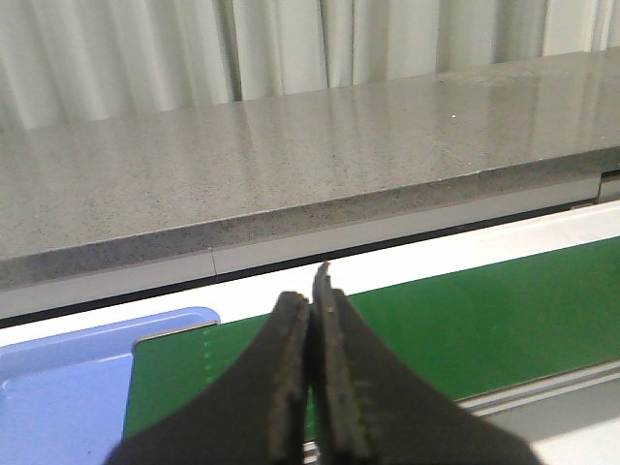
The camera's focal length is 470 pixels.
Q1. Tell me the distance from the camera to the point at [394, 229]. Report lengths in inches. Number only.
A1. 26.6

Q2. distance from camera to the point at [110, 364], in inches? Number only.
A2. 20.3

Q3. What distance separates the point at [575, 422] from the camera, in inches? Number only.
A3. 15.8

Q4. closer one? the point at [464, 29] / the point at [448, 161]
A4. point at [448, 161]

